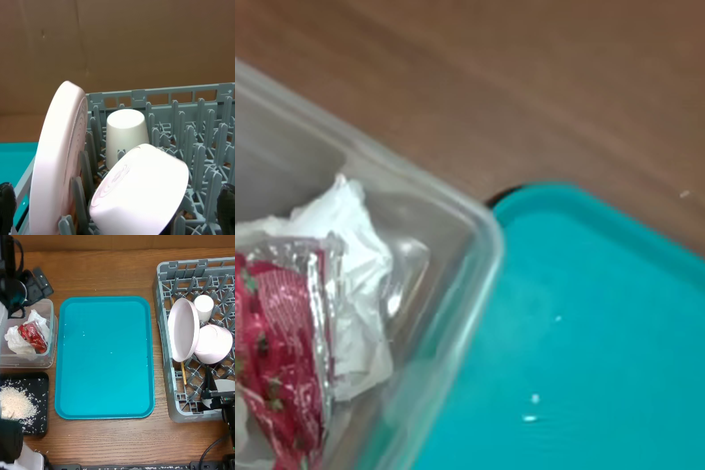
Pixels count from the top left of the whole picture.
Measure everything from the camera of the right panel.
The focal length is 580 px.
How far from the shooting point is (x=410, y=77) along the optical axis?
1.169 ft

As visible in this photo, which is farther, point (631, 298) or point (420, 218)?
point (631, 298)

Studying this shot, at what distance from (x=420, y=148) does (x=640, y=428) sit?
225 millimetres

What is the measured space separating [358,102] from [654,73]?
0.650 ft

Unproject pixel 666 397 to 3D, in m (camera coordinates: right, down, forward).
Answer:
(0.128, 0.106, 0.372)

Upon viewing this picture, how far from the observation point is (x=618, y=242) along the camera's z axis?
1.225ft

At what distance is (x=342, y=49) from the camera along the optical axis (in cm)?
34.9

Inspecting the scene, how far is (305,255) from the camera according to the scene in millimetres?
284

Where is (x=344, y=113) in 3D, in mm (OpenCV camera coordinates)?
(-74, -72, 345)

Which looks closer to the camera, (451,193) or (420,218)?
(451,193)

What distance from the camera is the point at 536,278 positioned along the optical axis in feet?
1.176

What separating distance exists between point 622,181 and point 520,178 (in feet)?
0.229

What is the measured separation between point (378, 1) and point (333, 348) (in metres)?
0.210

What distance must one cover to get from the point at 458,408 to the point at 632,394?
115 mm

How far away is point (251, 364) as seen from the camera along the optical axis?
10.84 inches

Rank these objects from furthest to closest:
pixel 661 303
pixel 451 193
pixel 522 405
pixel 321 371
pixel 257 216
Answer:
pixel 661 303 > pixel 522 405 > pixel 257 216 > pixel 321 371 > pixel 451 193

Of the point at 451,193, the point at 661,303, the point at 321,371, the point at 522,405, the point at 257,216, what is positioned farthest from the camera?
the point at 661,303

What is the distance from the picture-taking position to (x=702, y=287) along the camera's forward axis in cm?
38.3

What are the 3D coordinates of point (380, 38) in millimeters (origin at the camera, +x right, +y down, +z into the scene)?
(-54, -118, 354)

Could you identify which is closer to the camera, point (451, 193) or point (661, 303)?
point (451, 193)

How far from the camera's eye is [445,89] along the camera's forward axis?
36.1 cm

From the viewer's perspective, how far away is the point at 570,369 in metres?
0.359

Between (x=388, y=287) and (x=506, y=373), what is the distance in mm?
89
